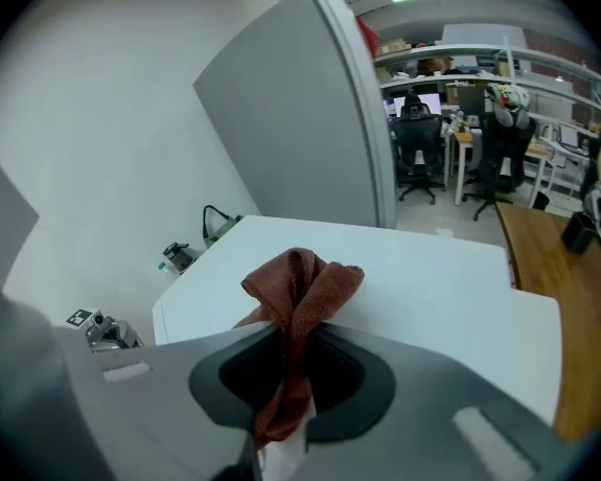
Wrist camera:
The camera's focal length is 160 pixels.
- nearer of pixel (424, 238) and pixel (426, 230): Pixel (424, 238).
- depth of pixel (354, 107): 30 cm.
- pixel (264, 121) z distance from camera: 42 cm.
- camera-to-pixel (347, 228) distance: 20 cm.
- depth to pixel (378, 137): 32 cm.
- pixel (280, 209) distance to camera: 66 cm.
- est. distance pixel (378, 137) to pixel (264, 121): 33 cm.
